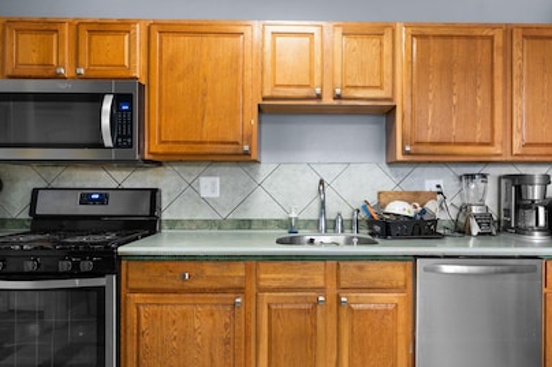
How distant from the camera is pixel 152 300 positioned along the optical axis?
2450 millimetres

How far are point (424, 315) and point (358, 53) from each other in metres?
1.43

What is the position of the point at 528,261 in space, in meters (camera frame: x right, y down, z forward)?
(1.22, 0.38, 2.34)

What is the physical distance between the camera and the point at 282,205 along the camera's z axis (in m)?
3.09

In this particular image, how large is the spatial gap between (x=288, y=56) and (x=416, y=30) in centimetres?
72

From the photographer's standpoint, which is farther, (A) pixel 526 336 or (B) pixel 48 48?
(B) pixel 48 48

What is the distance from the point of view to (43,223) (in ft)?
9.97

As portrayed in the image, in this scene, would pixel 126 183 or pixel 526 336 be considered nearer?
pixel 526 336

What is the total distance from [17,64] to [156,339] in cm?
167

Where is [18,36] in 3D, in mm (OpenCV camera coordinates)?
(-1398, -805, 2799)

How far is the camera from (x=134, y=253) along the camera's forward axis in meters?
2.44

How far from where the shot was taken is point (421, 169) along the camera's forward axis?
3.05 metres

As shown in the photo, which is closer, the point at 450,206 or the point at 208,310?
the point at 208,310

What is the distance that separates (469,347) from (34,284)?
208cm

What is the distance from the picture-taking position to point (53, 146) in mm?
2748

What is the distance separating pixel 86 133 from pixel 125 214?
0.55 m

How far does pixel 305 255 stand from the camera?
241 cm

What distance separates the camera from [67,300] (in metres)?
2.44

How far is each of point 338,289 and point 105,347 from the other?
1.13 meters

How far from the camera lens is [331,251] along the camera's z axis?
94.4 inches

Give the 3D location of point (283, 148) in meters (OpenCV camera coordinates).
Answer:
(0.05, -0.22, 3.09)
